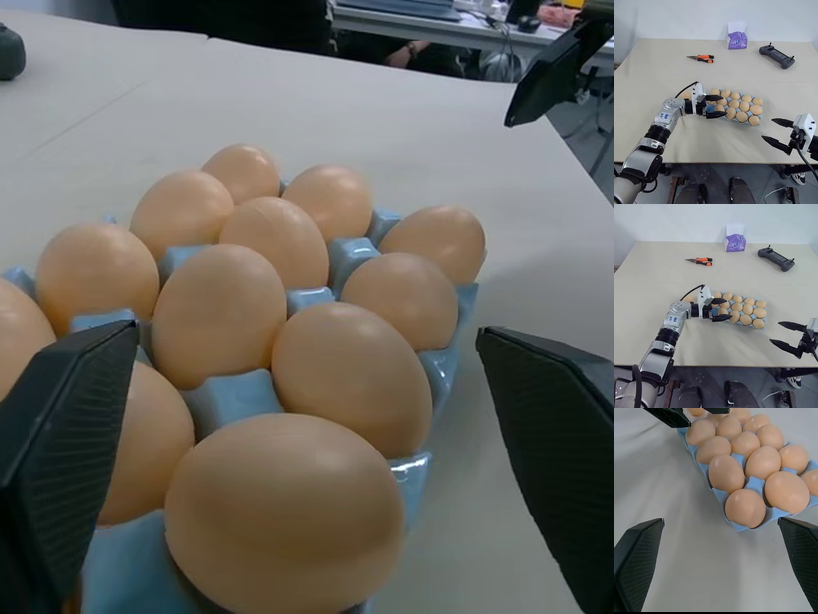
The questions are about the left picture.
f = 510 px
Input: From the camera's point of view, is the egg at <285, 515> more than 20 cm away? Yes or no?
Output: No.
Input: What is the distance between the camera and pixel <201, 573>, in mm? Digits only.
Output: 97
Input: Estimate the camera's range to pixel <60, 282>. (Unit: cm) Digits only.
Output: 15.9
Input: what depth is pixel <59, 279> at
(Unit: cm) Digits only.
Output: 15.9
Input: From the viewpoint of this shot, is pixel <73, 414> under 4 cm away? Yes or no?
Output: No.
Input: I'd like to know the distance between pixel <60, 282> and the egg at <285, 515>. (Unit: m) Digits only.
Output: 0.111
